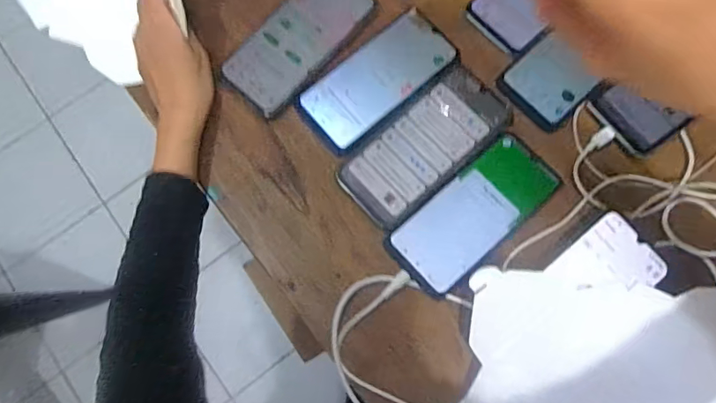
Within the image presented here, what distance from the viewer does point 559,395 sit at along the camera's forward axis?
432 millimetres

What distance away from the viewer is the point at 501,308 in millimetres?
427

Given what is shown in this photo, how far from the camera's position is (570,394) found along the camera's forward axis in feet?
1.42

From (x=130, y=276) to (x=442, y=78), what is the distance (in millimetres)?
344

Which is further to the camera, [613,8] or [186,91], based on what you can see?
[186,91]

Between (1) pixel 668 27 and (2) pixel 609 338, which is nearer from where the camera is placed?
(1) pixel 668 27

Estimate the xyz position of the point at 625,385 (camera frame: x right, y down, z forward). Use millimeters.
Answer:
(229, 158, 433)

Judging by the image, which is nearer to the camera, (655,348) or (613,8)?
(613,8)

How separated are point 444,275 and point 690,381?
0.22 m

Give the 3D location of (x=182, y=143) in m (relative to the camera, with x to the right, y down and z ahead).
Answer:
(-0.163, -0.054, 0.472)

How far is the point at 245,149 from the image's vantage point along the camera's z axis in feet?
1.66

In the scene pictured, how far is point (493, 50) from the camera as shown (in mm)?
512

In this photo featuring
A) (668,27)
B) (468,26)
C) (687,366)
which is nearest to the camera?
(668,27)

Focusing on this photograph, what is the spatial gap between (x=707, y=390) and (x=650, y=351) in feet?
0.18

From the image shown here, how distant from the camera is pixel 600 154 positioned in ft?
1.57

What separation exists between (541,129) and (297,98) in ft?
0.79

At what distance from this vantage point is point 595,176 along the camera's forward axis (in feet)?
1.57

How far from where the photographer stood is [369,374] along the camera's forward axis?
0.45m

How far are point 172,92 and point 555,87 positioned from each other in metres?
0.36

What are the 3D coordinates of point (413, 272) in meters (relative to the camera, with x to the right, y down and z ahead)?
(0.050, 0.065, 0.459)

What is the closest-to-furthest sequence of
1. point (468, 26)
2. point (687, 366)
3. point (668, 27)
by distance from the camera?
point (668, 27) → point (687, 366) → point (468, 26)

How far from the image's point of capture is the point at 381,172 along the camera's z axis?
0.49 meters

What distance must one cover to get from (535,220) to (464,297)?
0.10m
